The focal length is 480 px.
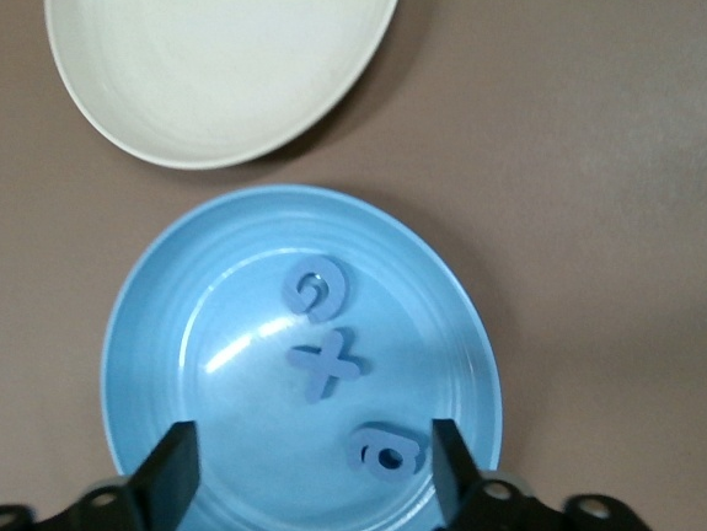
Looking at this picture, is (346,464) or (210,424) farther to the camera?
(210,424)

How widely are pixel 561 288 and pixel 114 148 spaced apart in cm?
25.5

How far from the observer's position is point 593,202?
210mm

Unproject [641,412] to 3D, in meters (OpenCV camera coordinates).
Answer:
(0.124, 0.064, 0.206)

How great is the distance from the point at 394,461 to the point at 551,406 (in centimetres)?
7.7

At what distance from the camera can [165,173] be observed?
26.8 cm

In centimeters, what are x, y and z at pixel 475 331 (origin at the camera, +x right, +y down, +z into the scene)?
(5.1, 2.8, 20.1)

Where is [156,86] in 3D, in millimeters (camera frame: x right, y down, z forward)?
(-110, -100, 262)

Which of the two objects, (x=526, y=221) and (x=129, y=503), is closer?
(x=129, y=503)

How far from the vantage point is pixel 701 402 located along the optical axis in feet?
0.657

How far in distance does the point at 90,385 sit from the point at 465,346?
0.734 ft

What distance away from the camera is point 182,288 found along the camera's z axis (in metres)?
0.254

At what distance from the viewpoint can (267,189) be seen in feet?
0.729

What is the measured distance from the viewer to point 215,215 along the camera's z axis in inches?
9.23

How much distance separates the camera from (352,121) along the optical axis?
0.782 ft

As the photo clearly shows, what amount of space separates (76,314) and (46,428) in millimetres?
76

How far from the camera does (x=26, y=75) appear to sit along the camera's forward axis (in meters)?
0.294

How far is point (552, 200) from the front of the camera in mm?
214

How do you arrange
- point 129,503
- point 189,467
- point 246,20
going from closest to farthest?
1. point 129,503
2. point 189,467
3. point 246,20

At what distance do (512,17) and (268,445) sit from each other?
0.240 metres

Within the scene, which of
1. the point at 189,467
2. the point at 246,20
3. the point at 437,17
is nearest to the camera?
the point at 189,467

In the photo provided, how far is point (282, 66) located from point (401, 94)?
0.211ft

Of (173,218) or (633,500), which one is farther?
(173,218)
